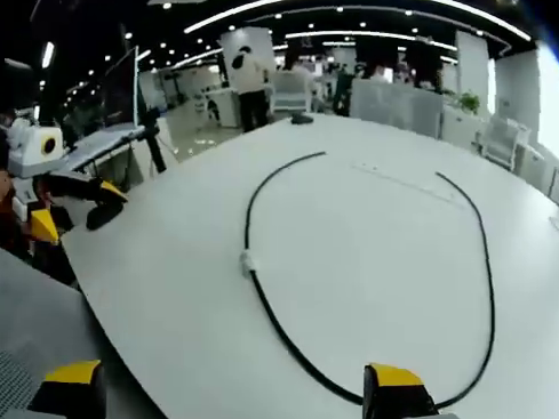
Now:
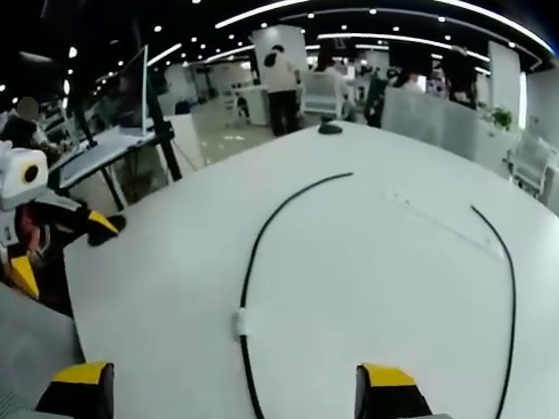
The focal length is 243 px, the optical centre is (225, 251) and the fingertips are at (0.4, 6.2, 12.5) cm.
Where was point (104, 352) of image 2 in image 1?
[118, 315]
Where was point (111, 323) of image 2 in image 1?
[121, 286]
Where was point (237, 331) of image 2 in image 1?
[247, 269]
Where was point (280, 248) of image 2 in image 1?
[272, 214]
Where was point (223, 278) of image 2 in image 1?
[224, 236]
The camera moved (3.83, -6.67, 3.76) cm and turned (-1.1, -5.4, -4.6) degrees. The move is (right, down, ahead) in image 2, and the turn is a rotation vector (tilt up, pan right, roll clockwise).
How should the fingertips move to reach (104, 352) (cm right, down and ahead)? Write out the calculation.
In image 1: (118, 315)
Lens distortion: too large to triangulate
Depth by eye ≈ 27.1 cm
Right of the camera ≈ -16.0 cm
Down from the camera ≈ 13.3 cm
From the fingertips = (right, down, depth) - fingertips = (-16.0, 13.3, 27.1) - (0.4, 6.2, 12.5) = (-16.4, 7.1, 14.6) cm
Would closing now pinch that exact spot? no
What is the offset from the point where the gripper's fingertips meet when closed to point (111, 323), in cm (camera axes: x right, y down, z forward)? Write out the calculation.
In image 1: (121, 286)
Lens distortion: too large to triangulate
Depth by eye ≈ 30.7 cm
Right of the camera ≈ -16.3 cm
Down from the camera ≈ 10.3 cm
From the fingertips = (right, down, depth) - fingertips = (-16.3, 10.3, 30.7) - (0.4, 6.2, 12.5) = (-16.7, 4.1, 18.2) cm
Would closing now pinch that exact spot? no
